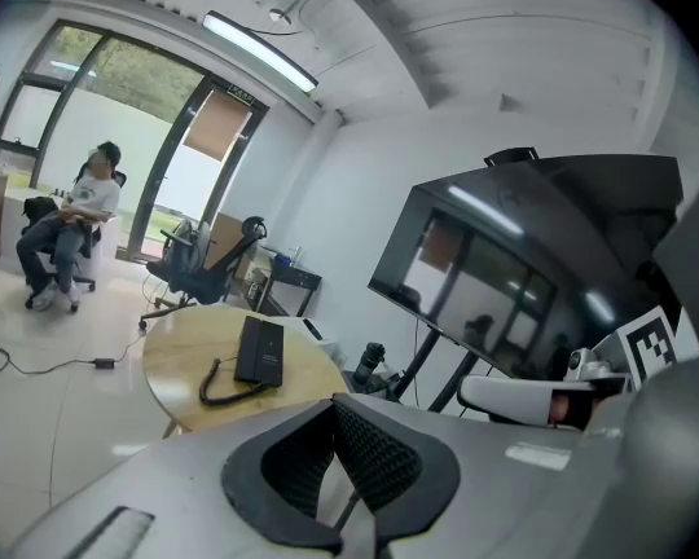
Quick one: the spot at pixel (264, 184) or the spot at pixel (343, 170), which is farther out from the camera? Answer in a sentence.
Answer:
The spot at pixel (264, 184) is deeper.
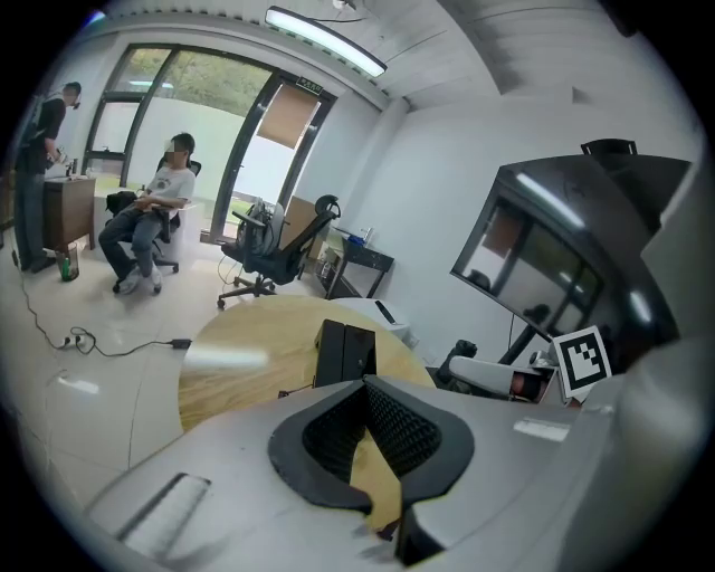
Quick one: the spot at pixel (407, 341) or the spot at pixel (263, 389), which is farther out from the camera? Answer in a sentence.
Answer:
The spot at pixel (407, 341) is deeper.
